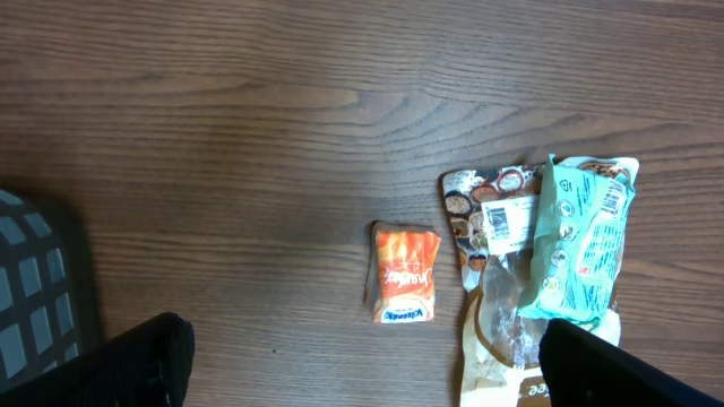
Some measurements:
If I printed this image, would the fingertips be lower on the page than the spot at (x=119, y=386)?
No
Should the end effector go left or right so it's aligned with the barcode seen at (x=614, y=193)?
Right
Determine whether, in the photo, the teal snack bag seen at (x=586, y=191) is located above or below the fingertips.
Above
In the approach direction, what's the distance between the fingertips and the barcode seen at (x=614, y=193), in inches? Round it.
~7 in
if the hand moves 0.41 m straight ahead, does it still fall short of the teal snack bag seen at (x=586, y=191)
No
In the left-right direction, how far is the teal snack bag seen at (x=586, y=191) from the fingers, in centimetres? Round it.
Right 16 cm
